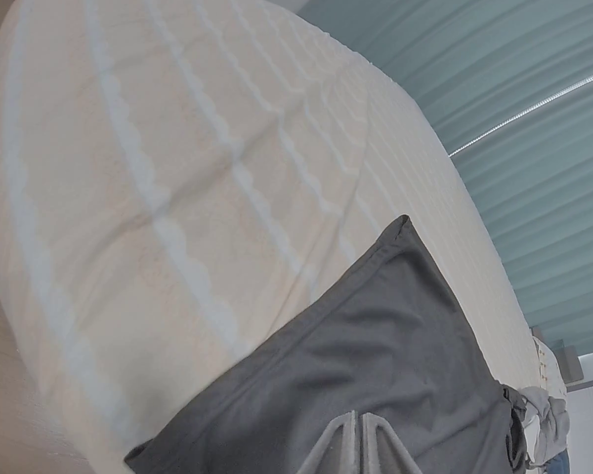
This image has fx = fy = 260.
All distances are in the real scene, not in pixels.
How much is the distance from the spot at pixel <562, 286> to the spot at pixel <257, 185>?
194.5 centimetres
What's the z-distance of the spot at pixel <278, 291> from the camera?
18.0 centimetres
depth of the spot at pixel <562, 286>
106.7 centimetres
